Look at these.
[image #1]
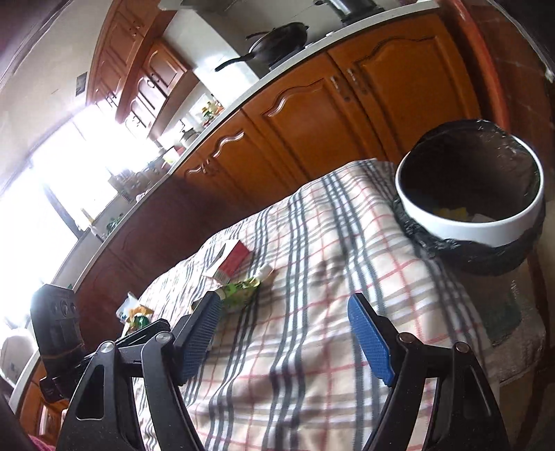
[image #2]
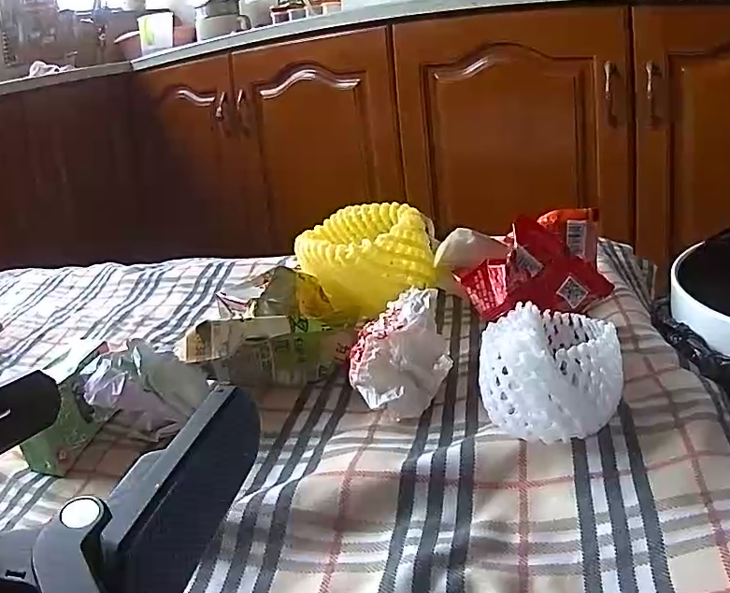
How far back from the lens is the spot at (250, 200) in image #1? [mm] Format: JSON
{"value_mm": 1269}
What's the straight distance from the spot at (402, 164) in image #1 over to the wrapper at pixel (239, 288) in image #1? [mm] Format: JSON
{"value_mm": 274}
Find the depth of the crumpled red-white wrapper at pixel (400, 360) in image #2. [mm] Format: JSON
{"value_mm": 301}
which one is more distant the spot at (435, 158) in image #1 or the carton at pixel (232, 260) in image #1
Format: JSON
{"value": "carton at pixel (232, 260) in image #1"}
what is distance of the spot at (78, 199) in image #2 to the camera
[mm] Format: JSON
{"value_mm": 1436}
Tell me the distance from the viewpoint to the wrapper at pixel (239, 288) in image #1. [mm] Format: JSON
{"value_mm": 274}
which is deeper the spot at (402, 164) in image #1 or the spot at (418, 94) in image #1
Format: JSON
{"value": "spot at (418, 94) in image #1"}
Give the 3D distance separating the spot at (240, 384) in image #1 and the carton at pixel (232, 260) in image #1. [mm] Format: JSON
{"value_mm": 225}
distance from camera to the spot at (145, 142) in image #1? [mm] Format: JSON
{"value_mm": 1673}
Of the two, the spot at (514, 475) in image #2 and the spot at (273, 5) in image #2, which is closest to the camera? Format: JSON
{"value": "spot at (514, 475) in image #2"}
